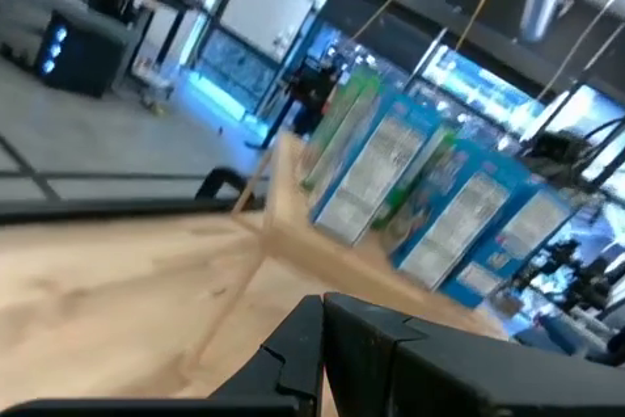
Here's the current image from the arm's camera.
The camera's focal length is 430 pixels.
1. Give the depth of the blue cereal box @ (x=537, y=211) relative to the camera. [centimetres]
That's 33.8 centimetres.
